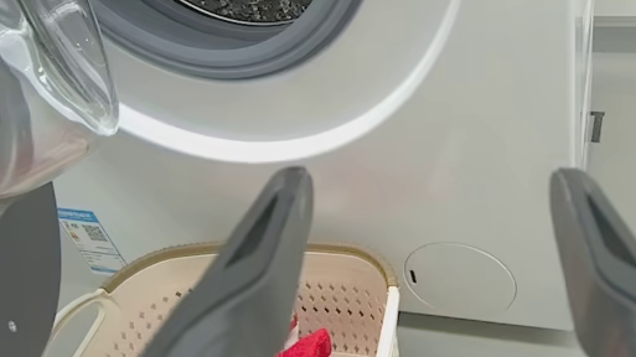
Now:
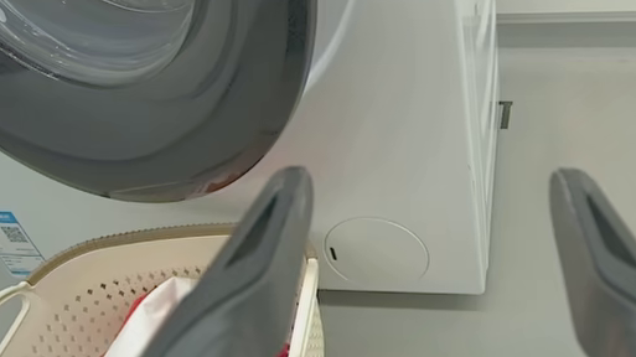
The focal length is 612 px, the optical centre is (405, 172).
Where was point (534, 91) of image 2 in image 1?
[632, 102]
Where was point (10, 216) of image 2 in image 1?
[91, 215]
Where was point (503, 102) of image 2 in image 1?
[595, 112]
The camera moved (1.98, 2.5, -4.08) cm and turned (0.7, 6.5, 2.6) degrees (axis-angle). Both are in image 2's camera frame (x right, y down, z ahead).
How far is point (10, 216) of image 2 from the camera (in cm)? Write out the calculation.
Match in image 1: (91, 215)
Lens distortion: small
With the camera's turn undone = (91, 215) rotated by (-0.7, -6.5, -2.6) degrees = (0, 243)
Shift in y = 243 - 216 = 27 px
Pixels from centre = 243 - 172 = 71 px
Depth = (focal length · move down - pixels from centre · move ahead) / shift = (612 · 2.5 - 71 · (-4.08)) / 27 = (1530 - (-289.68)) / 27 = 1819.68 / 27 = 67.4 cm
